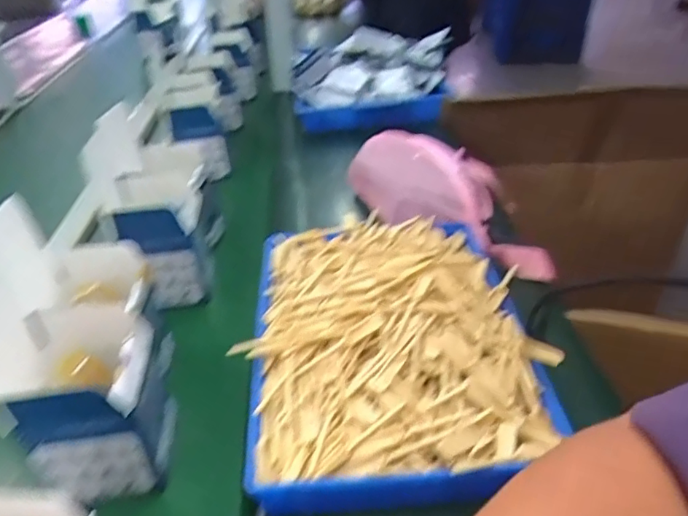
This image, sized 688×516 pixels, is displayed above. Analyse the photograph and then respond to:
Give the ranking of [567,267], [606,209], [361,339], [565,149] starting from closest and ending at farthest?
[361,339], [565,149], [606,209], [567,267]

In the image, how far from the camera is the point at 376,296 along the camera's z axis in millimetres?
495

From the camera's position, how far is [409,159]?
71.5 centimetres

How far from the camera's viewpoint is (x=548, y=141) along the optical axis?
1015 mm

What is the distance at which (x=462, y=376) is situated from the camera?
0.43m

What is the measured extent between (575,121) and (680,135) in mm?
254

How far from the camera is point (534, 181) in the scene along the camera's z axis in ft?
3.72

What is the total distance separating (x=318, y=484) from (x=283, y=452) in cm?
4.4

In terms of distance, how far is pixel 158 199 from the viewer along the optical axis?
23.84 inches

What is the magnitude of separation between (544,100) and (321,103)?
385 millimetres

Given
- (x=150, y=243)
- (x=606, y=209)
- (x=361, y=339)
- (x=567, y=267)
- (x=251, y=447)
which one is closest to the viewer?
(x=251, y=447)

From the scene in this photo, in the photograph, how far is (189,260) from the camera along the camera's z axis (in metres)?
0.58

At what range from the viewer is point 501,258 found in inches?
23.45

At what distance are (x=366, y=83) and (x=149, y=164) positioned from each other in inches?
17.52

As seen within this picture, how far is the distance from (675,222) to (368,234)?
1.08 meters

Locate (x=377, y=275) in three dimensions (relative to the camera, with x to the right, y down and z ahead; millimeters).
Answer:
(31, 16, 509)

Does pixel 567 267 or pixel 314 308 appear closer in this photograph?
pixel 314 308

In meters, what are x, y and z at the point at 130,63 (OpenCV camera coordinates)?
(-0.574, -0.523, 1.478)

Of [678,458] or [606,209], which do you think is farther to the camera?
[606,209]

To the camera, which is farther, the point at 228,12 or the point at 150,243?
the point at 228,12

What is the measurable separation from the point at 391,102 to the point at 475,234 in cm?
40.6

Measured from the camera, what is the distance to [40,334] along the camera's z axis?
16.67 inches

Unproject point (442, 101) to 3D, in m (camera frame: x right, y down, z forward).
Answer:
(0.166, -0.263, 0.923)
